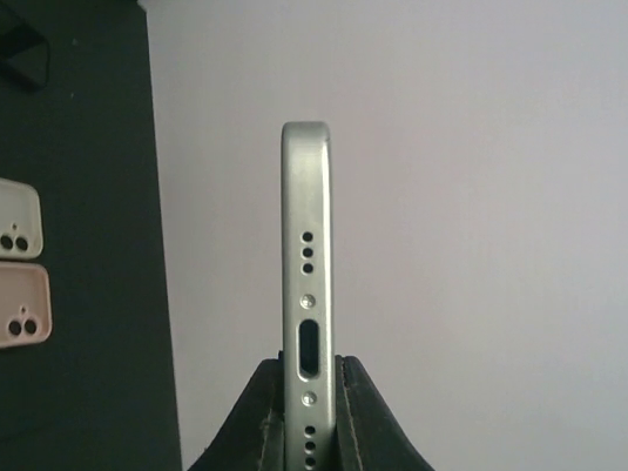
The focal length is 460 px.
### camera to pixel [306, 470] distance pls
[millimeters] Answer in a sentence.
From where the picture was taken, pixel [306, 470] is about 72 mm away.

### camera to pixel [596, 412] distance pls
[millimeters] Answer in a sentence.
From where the picture was taken, pixel [596, 412] is about 514 mm away.

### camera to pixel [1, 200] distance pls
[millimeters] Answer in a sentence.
From where the picture was taken, pixel [1, 200] is about 430 mm away.

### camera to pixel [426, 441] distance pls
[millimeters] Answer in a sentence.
From where the picture was taken, pixel [426, 441] is about 553 mm away.

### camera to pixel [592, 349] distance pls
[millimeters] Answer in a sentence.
From where the picture was taken, pixel [592, 349] is about 524 mm away.

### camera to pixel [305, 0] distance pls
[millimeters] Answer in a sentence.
From where the picture was taken, pixel [305, 0] is about 711 mm away.

